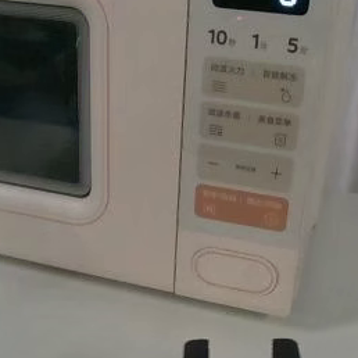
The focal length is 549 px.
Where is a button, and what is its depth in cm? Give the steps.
Location: (236, 269)
Endpoints: (192, 263), (278, 278)
Span in pixels = √((278 − 192)² + (278 − 263)²) = 87 px
Physical span ≈ 5.8 cm
Distance from the camera = focal length × physical span / span in pixels = 549 × 5.8 / 87 = 36.6 cm
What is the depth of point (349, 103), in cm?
64.3
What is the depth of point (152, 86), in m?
0.328
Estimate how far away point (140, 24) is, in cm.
31.6
